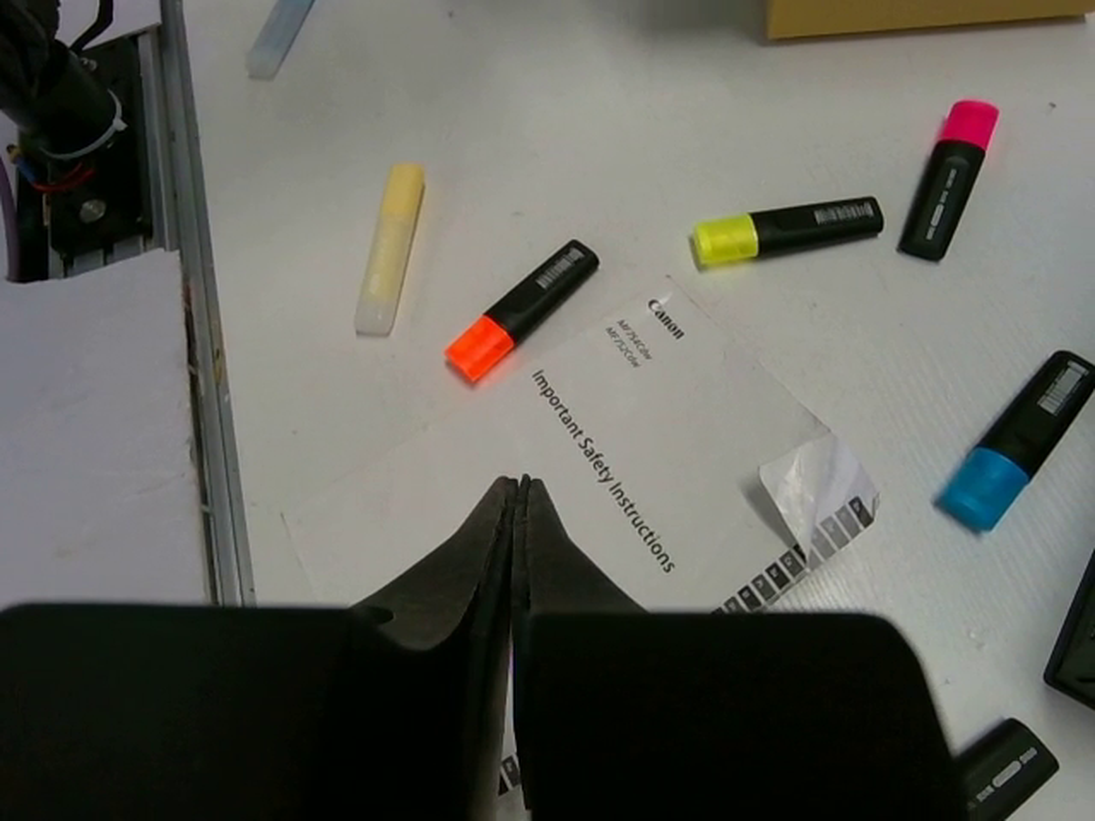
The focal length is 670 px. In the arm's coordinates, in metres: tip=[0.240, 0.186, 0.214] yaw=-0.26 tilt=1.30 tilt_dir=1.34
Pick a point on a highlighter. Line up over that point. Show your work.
Highlighter: pixel (544, 289)
Spot straight below the gripper: (581, 615)
Gap right in the picture ≈ -0.018 m
Gap up in the picture ≈ 0.179 m
Picture right, in the arm's axes = (cos(yaw), sin(yaw)) = (cos(-0.26), sin(-0.26)) = (0.966, -0.257)
Picture up, in the arm's axes = (-sin(yaw), cos(yaw)) = (0.257, 0.966)
Move = gap right × picture right + gap up × picture up = -0.018 × (0.966, -0.257) + 0.179 × (0.257, 0.966) = (0.029, 0.178) m
Goal = tip + move = (0.240, 0.186) + (0.029, 0.178) = (0.269, 0.364) m
Length of the move = √(0.029² + 0.178²) = 0.180 m
Lined up already (within 0.02 m)? 0.180 ≥ 0.02, so no
